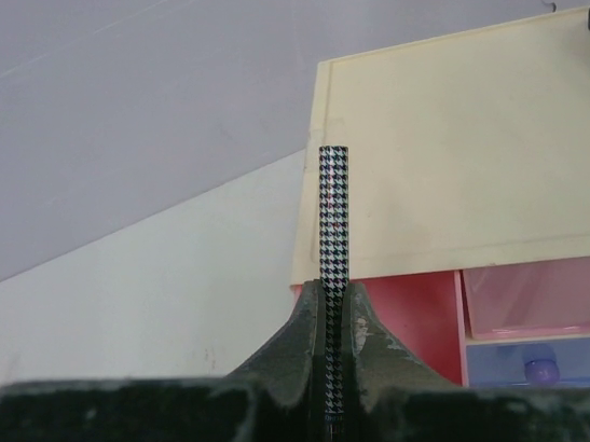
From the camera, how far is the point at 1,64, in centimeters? approx. 48.3 centimeters
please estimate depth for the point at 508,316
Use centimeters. approx. 22.0 centimeters
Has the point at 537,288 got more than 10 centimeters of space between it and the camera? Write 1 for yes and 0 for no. 1
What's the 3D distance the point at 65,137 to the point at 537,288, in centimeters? approx. 52.5 centimeters
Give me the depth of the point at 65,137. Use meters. approx. 0.554 meters
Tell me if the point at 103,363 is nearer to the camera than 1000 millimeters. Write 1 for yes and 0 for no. 1
